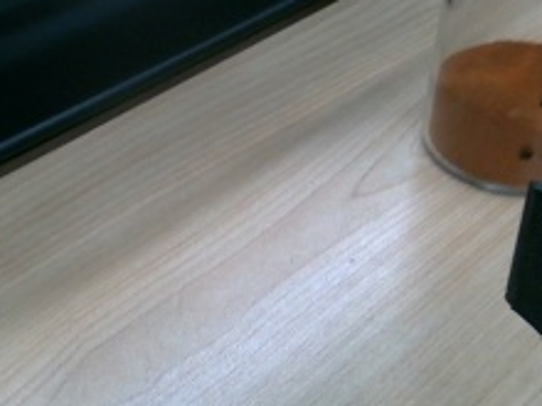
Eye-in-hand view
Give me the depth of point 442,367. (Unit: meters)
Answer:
0.100 m
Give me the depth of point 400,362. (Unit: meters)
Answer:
0.101 m
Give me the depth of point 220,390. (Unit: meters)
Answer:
0.098 m
